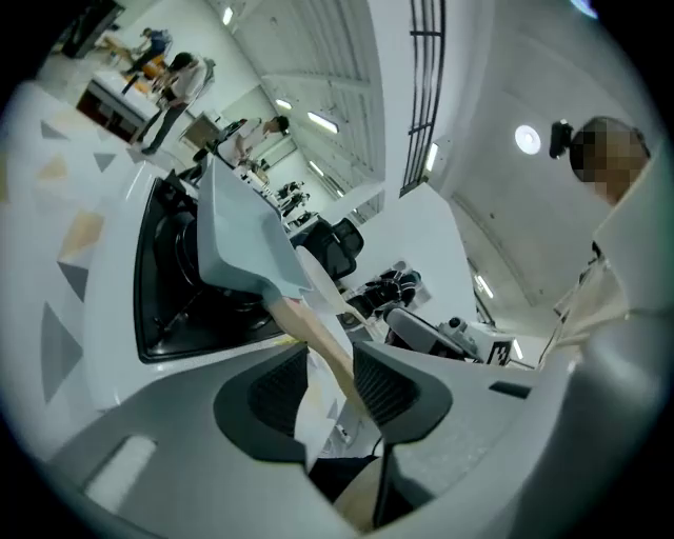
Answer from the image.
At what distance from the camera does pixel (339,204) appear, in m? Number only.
2.77
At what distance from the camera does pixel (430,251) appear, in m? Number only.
3.03
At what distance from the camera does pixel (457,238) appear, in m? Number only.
2.99
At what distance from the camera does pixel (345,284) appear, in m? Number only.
3.15
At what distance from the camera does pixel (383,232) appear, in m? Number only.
3.33
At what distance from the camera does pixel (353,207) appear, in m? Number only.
2.75
